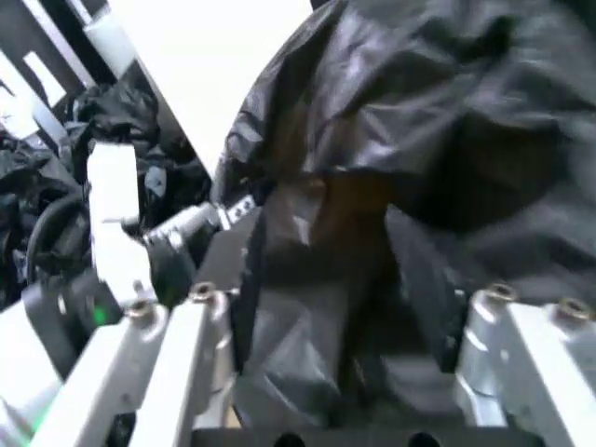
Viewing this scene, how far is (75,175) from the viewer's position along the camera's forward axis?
0.768 metres

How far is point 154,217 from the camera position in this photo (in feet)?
2.607

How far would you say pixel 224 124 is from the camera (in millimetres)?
678

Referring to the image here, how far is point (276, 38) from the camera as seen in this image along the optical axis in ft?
1.621
